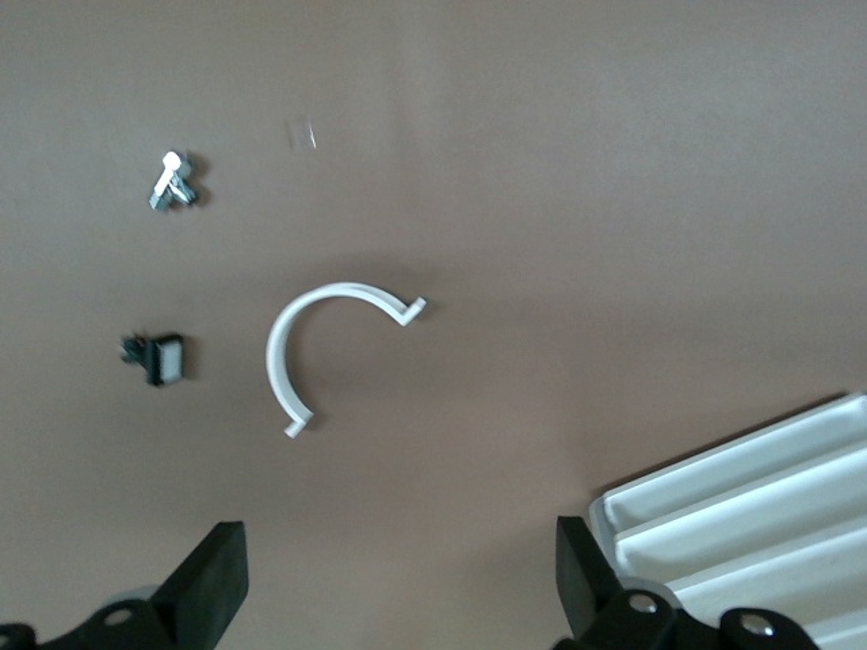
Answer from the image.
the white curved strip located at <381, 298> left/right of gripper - Left.
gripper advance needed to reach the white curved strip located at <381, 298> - 33.1 centimeters.
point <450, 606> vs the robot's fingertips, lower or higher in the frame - Lower.
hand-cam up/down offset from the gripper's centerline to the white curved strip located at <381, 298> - Up: 6.4 centimeters.
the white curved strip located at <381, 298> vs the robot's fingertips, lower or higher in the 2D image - Higher.
